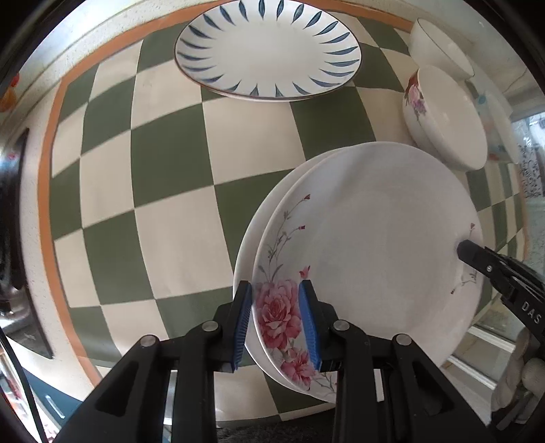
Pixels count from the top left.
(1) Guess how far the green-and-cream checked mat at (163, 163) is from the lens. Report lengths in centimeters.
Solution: 14.9 cm.
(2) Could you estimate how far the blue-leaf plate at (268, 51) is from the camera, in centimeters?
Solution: That's 15.3 cm.
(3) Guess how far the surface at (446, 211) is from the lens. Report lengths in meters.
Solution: Close to 0.138 m.
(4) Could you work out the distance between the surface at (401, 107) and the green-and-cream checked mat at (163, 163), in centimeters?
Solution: About 24.3 cm apart.
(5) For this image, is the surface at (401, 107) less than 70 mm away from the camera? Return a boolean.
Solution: false
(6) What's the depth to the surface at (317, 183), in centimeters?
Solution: Approximately 12.5 cm.
